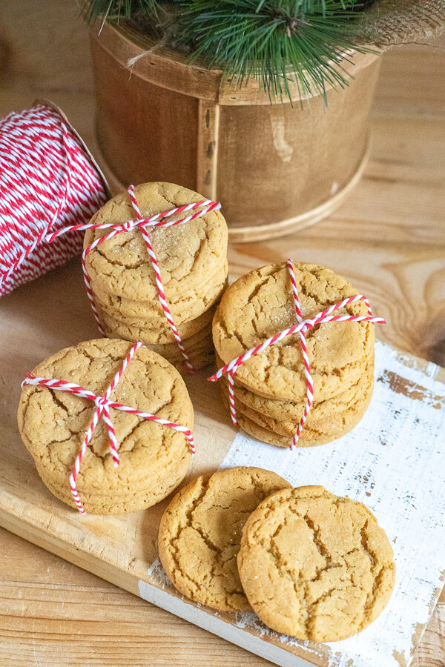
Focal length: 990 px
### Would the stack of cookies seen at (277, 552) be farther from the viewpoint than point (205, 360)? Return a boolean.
False

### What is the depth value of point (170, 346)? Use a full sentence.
The camera depth at point (170, 346) is 524 millimeters.

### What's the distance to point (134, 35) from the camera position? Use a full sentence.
In this image, the depth of point (134, 35) is roughly 516 millimeters.

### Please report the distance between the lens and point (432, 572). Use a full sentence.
The z-distance from the camera to point (432, 572) is 486 millimeters.

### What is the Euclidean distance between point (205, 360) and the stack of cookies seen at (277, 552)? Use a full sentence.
The real-world distance between point (205, 360) and the stack of cookies seen at (277, 552) is approximately 128 millimeters.

